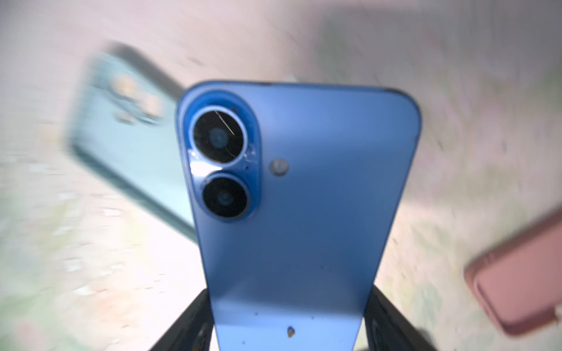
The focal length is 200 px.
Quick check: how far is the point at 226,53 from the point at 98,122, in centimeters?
~10.1 cm

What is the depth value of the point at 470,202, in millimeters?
~144 mm

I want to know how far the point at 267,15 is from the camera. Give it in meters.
~0.119 m

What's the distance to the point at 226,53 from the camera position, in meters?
~0.125 m

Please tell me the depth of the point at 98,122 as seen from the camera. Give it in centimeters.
~13.8 cm

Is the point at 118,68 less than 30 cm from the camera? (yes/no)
Yes

